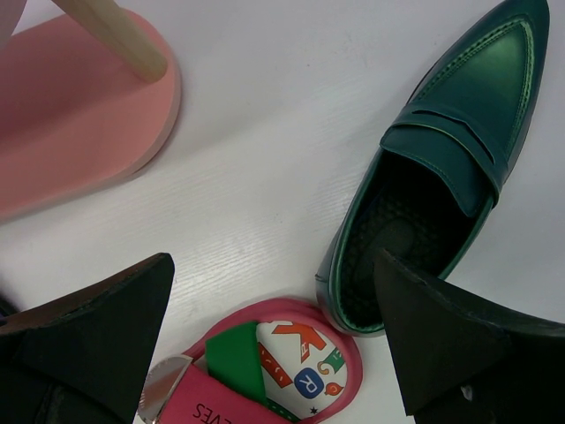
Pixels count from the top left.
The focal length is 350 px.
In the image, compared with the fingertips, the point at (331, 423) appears lower.
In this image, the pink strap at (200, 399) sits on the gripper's left.
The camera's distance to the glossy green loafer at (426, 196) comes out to 27 centimeters.
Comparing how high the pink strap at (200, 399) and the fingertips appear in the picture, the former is lower.
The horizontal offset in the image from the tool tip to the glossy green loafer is 12 centimeters to the right.
